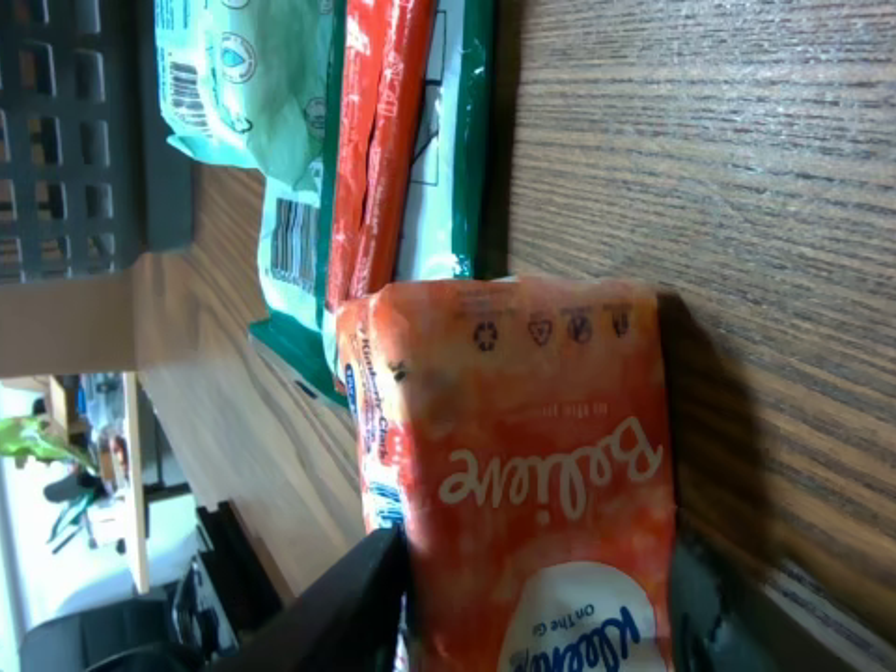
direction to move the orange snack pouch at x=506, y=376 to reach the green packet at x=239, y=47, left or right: left
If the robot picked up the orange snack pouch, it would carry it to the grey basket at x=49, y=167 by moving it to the left in the frame.
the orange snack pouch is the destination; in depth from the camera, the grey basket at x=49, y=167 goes closer
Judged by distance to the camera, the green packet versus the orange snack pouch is farther.
